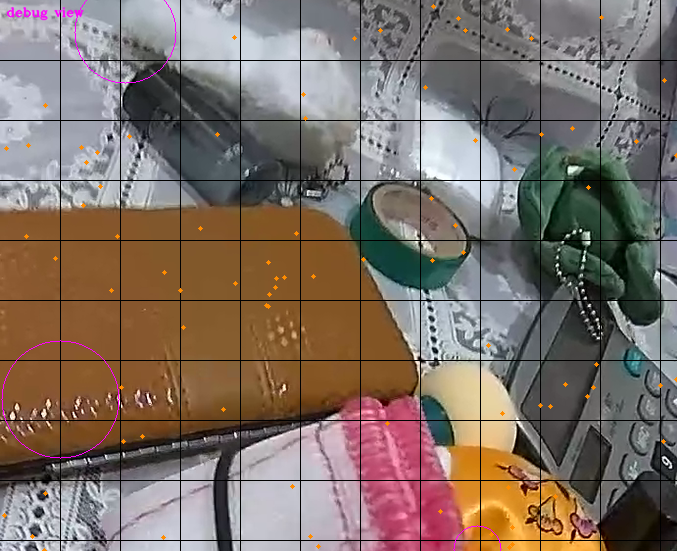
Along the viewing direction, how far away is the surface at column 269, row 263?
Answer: 22.3 cm
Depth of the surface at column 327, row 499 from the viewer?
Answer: 10.9 cm
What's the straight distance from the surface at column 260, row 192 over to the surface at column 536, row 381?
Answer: 11.7 cm
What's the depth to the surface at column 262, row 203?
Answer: 26.4 cm
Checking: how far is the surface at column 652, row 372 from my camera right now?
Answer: 29.7 cm
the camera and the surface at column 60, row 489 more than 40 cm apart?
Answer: no
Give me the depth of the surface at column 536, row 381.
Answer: 24.2 cm
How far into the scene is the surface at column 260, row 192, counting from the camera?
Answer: 26.1 cm
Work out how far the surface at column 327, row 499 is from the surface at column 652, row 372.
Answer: 23.4 cm
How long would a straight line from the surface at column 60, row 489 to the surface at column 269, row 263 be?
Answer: 9.5 cm
